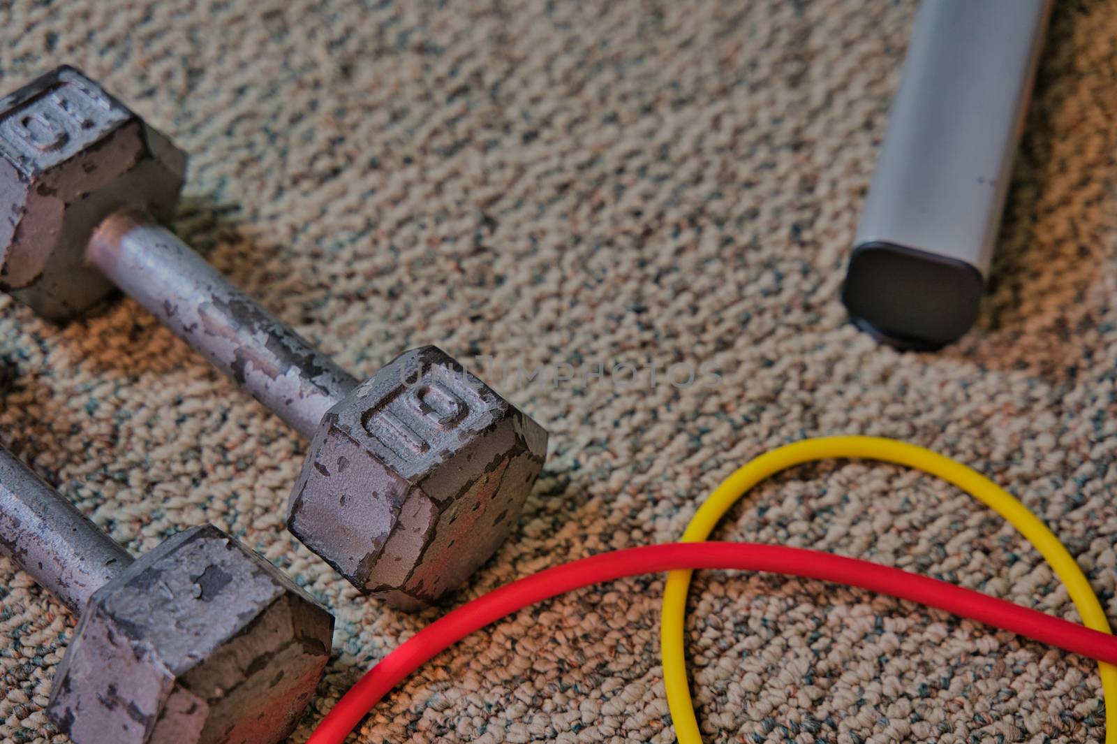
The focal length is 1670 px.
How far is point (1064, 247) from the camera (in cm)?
70.5
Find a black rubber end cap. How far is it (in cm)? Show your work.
Position in the image: (910, 295)
Edge pixels: (846, 281), (977, 309)
Size in the image = √((977 − 846)² + (309 − 281)²) = 134 px
Actual size ≈ 5.3 cm
Distance = focal length × actual size / size in the image = 1670 × 5.3 / 134 = 66.1 cm
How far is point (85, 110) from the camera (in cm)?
62.0
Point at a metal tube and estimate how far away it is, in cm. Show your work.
Position in the image: (218, 320)
Edge pixels: (100, 225), (329, 406)
Size in the image = √((329 − 100)² + (406 − 225)²) = 292 px
Actual size ≈ 10.8 cm
Distance = focal length × actual size / size in the image = 1670 × 10.8 / 292 = 61.8 cm
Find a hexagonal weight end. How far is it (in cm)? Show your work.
Position in the image: (415, 478)
Edge pixels: (332, 565), (495, 393)
Size in the image = √((495 − 332)² + (565 − 393)²) = 237 px
Actual size ≈ 8.0 cm
Distance = focal length × actual size / size in the image = 1670 × 8.0 / 237 = 56.4 cm
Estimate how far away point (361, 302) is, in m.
0.677
